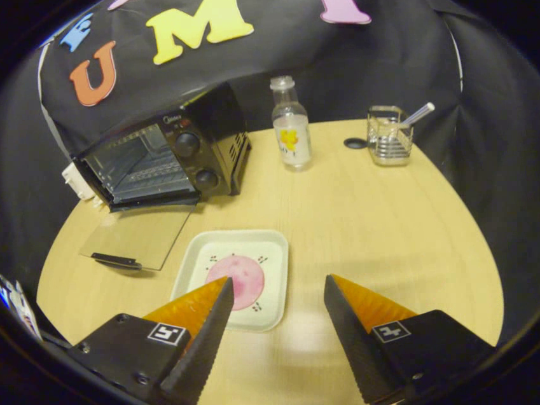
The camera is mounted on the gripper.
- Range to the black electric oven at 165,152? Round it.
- Around 0.51 m
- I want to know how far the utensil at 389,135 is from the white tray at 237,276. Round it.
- Around 0.36 m
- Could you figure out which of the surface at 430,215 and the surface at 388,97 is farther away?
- The surface at 388,97
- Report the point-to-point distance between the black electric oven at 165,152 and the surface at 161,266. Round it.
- Around 0.37 m
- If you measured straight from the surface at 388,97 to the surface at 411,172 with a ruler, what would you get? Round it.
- Around 0.38 m
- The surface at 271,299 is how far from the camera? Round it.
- Around 0.22 m
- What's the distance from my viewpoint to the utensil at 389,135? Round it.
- Around 0.31 m
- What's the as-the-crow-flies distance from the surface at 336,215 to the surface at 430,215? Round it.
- Around 0.16 m
